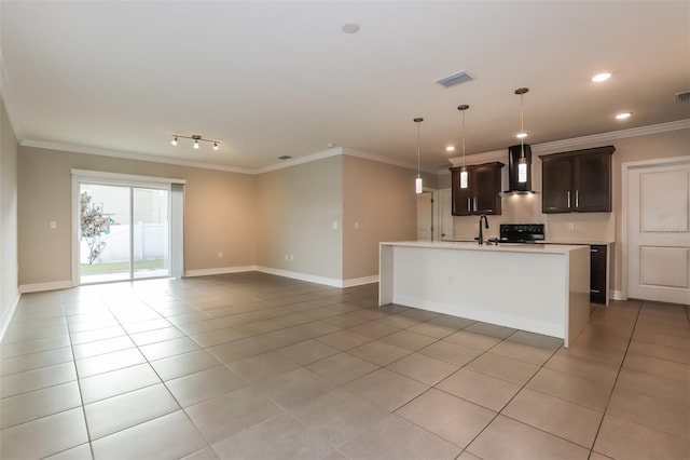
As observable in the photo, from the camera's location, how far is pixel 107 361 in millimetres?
2842

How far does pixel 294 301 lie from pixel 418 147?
364 centimetres

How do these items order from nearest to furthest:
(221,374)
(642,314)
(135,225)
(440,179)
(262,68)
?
(221,374) → (262,68) → (642,314) → (135,225) → (440,179)

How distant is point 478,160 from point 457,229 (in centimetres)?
155

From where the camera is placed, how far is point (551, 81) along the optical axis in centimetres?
338

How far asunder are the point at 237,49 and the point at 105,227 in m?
5.75

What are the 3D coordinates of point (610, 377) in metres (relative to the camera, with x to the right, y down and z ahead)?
(2.07, 1.15, 2.52)

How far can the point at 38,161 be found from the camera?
580 centimetres

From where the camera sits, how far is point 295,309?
460 cm

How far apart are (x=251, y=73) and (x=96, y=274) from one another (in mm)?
5908

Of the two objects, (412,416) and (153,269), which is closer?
(412,416)

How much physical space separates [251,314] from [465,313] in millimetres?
2793

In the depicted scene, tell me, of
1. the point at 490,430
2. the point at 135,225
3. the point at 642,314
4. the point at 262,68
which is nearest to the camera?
the point at 490,430

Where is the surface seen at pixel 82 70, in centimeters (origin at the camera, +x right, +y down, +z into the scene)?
(-257, -156, 316)

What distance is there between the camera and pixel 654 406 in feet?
6.94

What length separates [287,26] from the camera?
8.09 feet

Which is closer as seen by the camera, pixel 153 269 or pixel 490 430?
pixel 490 430

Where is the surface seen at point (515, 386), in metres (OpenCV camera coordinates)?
(1.26, 1.15, 2.39)

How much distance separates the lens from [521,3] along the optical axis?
2209 mm

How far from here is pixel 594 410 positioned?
6.77 feet

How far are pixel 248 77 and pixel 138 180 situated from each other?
4962 mm

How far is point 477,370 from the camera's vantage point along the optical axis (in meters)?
2.64

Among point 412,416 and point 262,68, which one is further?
point 262,68
